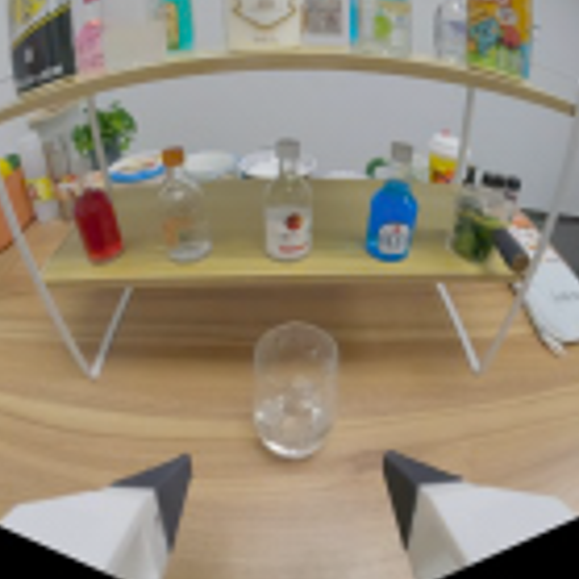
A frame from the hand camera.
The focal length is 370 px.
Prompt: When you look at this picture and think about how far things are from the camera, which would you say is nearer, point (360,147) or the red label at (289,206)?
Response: red label at (289,206)

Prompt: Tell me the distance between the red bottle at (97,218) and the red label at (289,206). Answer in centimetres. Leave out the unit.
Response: 16.5

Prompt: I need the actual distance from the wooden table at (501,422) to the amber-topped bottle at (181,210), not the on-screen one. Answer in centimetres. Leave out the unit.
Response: 39.8

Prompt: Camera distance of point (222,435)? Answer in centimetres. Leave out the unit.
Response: 34.8

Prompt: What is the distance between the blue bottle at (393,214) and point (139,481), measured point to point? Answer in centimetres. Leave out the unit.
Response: 25.2

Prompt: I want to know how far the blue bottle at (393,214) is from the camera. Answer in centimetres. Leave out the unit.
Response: 27.6

